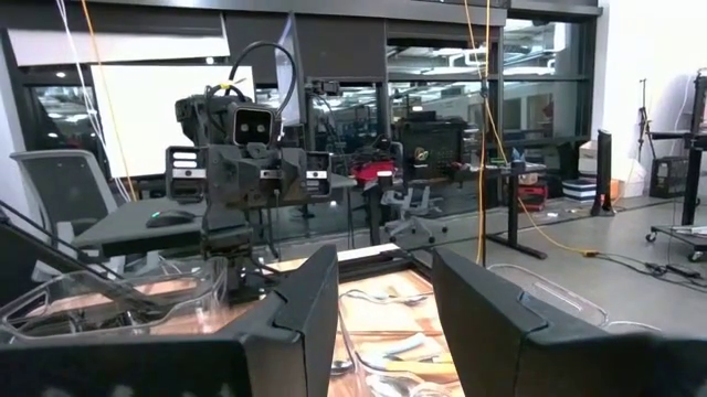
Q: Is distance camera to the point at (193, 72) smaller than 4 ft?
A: No
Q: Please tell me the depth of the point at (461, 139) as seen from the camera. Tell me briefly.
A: The depth of the point at (461, 139) is 8.5 ft.
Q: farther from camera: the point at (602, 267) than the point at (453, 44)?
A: No
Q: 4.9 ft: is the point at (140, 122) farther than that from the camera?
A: Yes
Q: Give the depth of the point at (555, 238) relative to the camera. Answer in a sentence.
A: The distance from the camera to the point at (555, 238) comes out to 11.6 ft.
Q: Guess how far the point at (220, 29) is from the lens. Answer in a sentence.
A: The distance between the lens and the point at (220, 29) is 9.9 ft.
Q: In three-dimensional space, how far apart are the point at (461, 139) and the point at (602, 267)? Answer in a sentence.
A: The distance from the point at (461, 139) to the point at (602, 267) is 5.1 ft.
